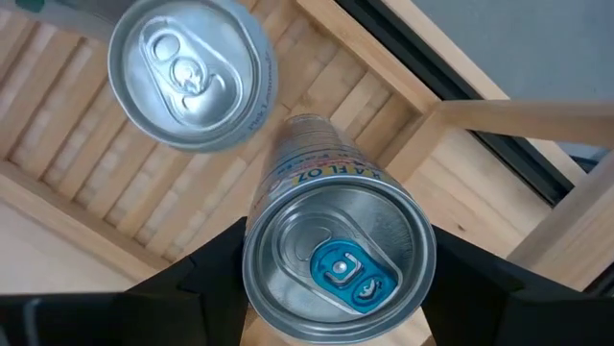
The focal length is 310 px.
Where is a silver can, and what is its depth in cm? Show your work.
Pixel: (193, 65)
Endpoints: (109, 75), (276, 75)
Span in the image = 276 - 109 = 167 px
True span: about 6.3 cm
Distance from the camera = focal length * true span / span in the image = 310 * 6.3 / 167 = 11.7 cm
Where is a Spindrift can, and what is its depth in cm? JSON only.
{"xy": [340, 250], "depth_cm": 7.9}
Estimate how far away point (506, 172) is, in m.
0.267
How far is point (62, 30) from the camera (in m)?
0.221
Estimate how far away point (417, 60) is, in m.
0.230
